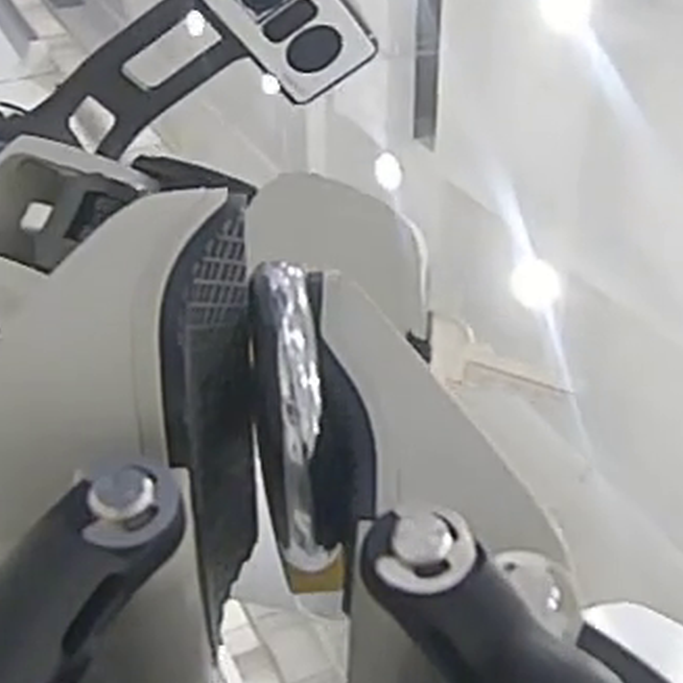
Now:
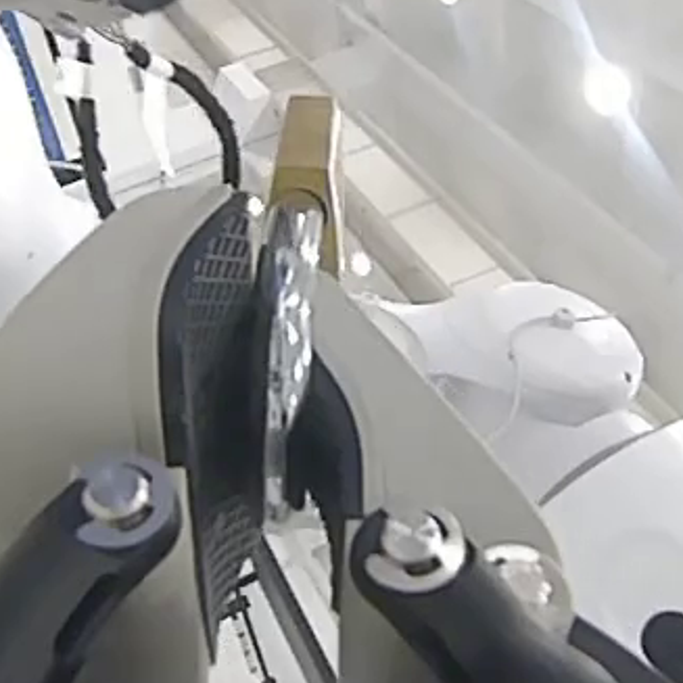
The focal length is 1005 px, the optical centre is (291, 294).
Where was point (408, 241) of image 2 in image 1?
hidden
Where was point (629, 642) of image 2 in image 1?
out of view
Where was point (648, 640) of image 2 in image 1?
out of view
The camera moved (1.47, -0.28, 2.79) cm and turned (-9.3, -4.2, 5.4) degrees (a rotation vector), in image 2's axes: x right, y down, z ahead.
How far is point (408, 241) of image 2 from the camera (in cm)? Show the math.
In image 1: hidden, so can't triangulate
Depth by eye ≈ 631.5 cm
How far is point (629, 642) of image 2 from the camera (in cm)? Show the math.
In image 1: out of view, so can't triangulate
Depth by eye ≈ 41.0 cm
